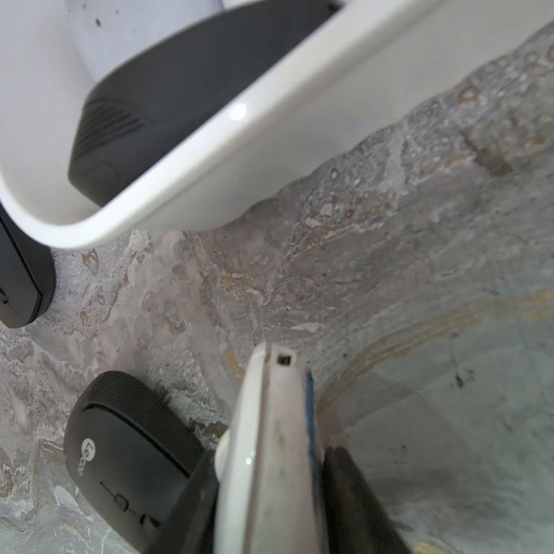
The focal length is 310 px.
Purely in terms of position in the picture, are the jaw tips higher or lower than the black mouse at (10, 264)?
Lower.

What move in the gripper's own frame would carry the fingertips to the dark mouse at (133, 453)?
Left by 62 millimetres; down by 35 millimetres; forward by 28 millimetres.

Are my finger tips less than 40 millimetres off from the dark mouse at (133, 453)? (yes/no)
No.

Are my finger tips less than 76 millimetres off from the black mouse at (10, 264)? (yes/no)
No.

